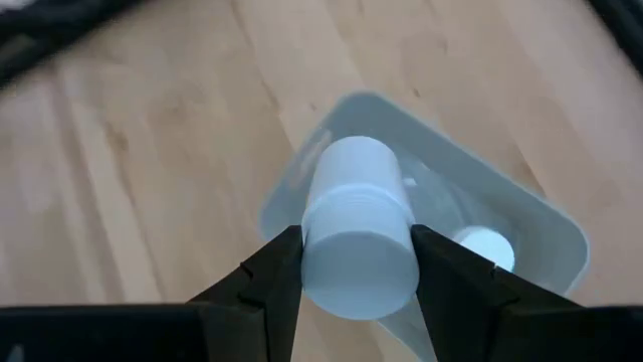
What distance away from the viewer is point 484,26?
12.15 inches

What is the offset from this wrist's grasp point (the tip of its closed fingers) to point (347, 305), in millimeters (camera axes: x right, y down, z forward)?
(-3, 20, -8)

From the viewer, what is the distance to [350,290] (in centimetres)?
9.8

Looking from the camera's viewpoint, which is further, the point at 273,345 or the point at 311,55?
the point at 311,55

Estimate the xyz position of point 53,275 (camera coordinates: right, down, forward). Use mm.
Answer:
(-318, 109, 380)

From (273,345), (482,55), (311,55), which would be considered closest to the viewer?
(273,345)

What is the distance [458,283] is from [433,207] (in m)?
0.24

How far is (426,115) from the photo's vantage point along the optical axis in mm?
313

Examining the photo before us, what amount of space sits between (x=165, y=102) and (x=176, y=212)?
13.0cm

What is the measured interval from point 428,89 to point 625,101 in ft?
0.53

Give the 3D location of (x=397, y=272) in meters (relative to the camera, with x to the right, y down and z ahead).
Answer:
(0.022, 0.026, 0.095)

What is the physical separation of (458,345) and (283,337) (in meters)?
0.04

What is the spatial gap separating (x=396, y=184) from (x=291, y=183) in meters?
0.16

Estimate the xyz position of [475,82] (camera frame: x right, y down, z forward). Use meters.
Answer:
(0.145, -0.095, 0.306)

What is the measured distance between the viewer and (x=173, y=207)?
0.36m

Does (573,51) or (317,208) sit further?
(573,51)

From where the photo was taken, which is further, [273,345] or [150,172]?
[150,172]

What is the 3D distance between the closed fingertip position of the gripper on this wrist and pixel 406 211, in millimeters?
20

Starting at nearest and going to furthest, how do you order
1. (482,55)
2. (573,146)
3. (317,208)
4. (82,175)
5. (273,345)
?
(273,345), (317,208), (573,146), (482,55), (82,175)

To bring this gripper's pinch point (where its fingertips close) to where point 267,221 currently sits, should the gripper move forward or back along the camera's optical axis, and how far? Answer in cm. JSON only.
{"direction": "forward", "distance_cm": 14.4}

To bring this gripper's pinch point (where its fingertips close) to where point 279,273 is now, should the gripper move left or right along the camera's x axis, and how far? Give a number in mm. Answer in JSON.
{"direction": "left", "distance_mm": 20}

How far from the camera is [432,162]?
29.4 cm

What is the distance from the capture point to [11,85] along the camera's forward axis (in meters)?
0.43

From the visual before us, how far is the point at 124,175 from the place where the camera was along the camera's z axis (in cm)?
37.4

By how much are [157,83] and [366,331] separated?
1.166 feet

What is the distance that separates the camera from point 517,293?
6.1 cm

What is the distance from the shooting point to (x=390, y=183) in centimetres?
12.1
